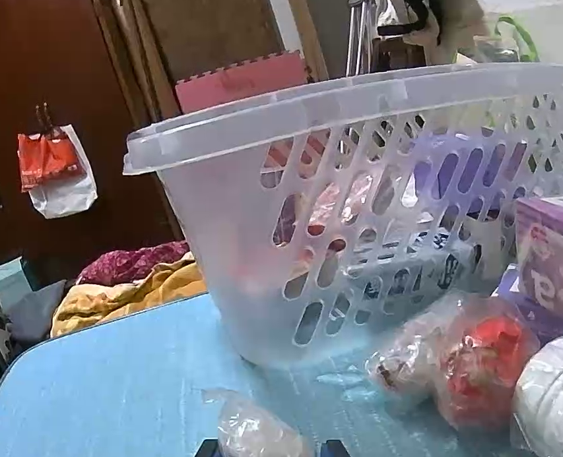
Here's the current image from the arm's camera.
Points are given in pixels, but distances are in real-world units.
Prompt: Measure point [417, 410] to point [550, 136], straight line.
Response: 0.171 m

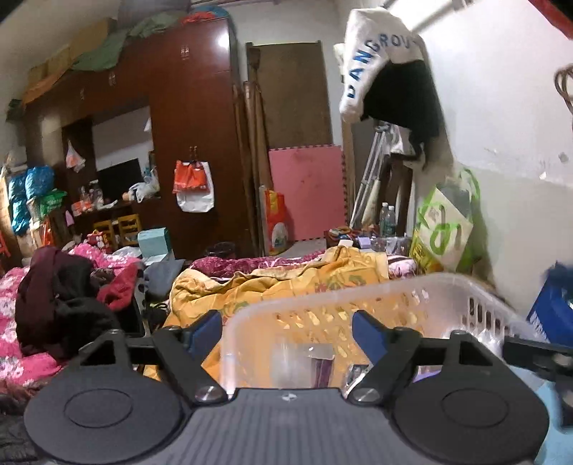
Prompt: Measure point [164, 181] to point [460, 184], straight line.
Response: 2.208 m

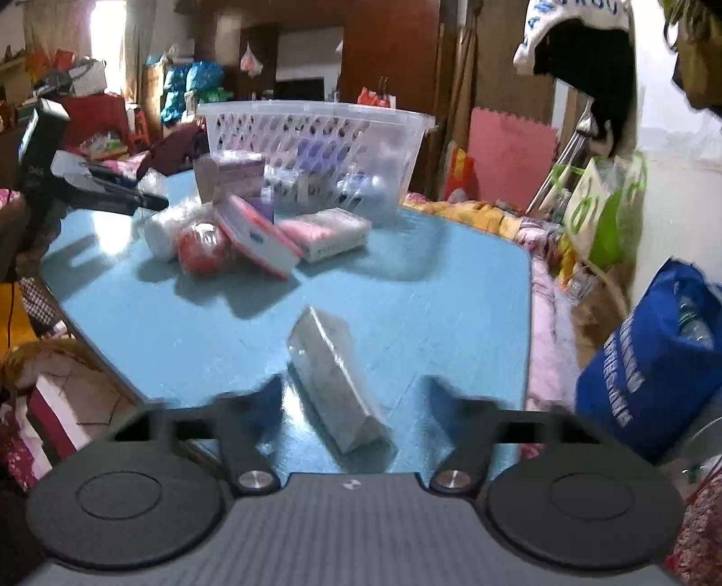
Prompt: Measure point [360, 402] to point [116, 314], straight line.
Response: 0.192 m

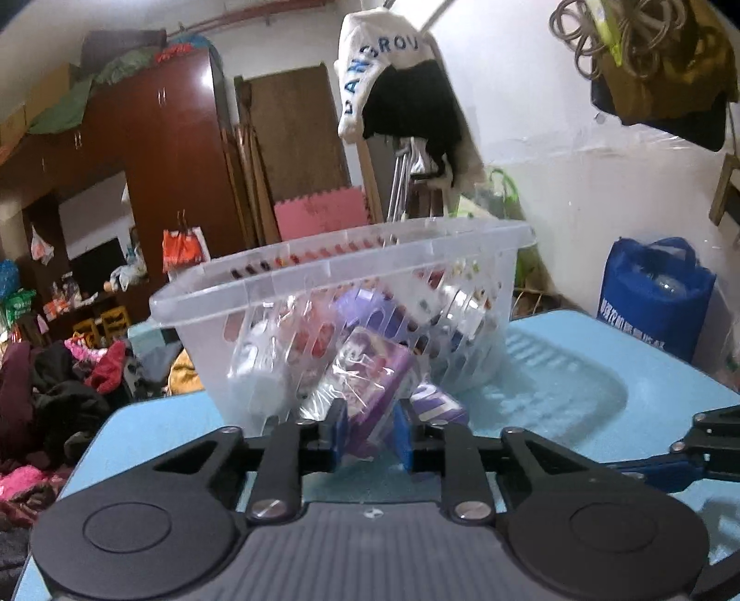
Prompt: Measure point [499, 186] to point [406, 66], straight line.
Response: 0.636 m

